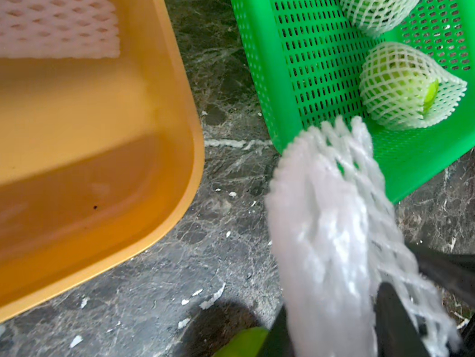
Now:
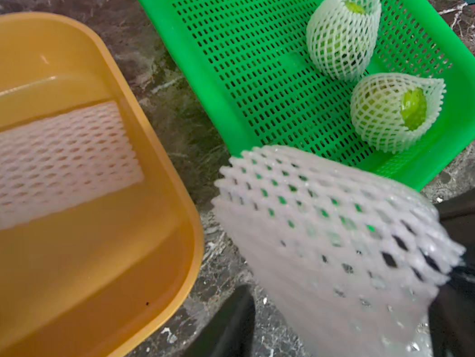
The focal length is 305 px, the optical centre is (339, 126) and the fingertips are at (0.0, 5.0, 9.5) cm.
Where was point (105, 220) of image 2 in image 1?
[53, 90]
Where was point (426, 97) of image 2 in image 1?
[441, 92]
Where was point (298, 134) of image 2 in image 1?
[304, 71]
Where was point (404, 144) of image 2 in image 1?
[406, 127]
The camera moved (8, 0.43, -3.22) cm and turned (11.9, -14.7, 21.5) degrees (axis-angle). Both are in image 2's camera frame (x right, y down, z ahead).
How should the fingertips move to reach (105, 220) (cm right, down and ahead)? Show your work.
In image 1: (53, 90)
Lens distortion: small
Without the rotation = (53, 90) rotated by (-11.9, 14.7, -21.5) degrees = (183, 232)
Parallax in x = 183 - 105 = 78 px
Pixels from centre = 183 - 339 = -156 px
Depth = (focal length × move right - pixels from centre × move ahead) / parallax = (305 × 8 - (-156) × (-3.22)) / 78 = (2440 - 502.32) / 78 = 1937.68 / 78 = 24.8 cm
Right of the camera ≈ -19.1 cm
Down from the camera ≈ 7.2 cm
From the fingertips = (right, down, depth) - fingertips = (-19.1, 7.2, 24.8) - (0.0, 5.0, 9.5) = (-19.1, 2.2, 15.3) cm
Would the fingertips close on that exact spot? no
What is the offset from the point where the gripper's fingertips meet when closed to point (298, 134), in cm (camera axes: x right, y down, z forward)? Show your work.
In image 1: (304, 71)
Lens distortion: small
Without the rotation = (304, 71) rotated by (-11.9, 14.7, -21.5) degrees = (375, 136)
Parallax in x = 375 - 298 = 77 px
Pixels from centre = 375 - 339 = 36 px
Depth = (focal length × move right - pixels from centre × move ahead) / parallax = (305 × 8 - 36 × (-3.22)) / 77 = (2440 - (-115.92)) / 77 = 2555.92 / 77 = 33.2 cm
Right of the camera = (x - centre x) × depth / focal length = (298 - 339) × 33.2 / 305 = -4.5 cm
Down from the camera = (y - centre y) × depth / focal length = (134 - 126) × 33.2 / 305 = 0.9 cm
From the fingertips = (right, down, depth) - fingertips = (-4.5, 0.9, 33.2) - (0.0, 5.0, 9.5) = (-4.5, -4.1, 23.7) cm
Would the fingertips close on that exact spot? no
